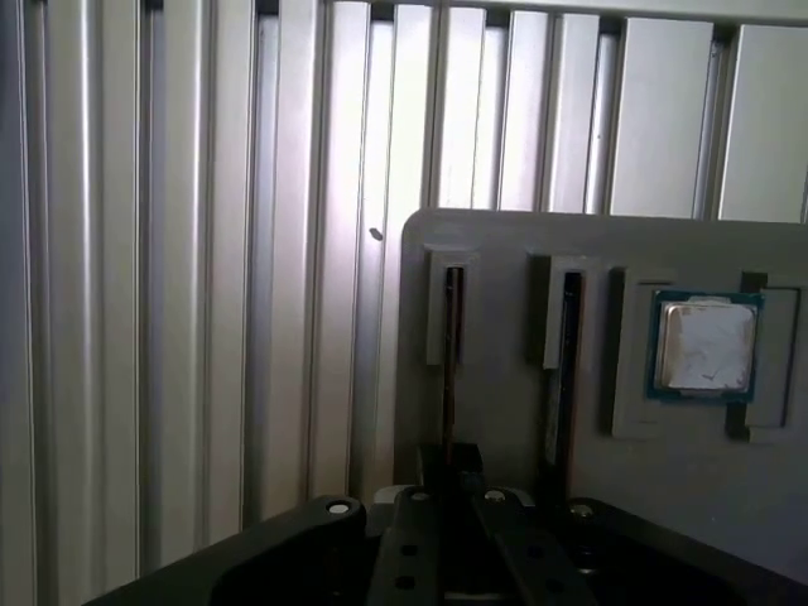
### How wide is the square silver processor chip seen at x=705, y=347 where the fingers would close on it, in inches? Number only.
1.3

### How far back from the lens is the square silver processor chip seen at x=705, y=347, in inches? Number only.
6.4

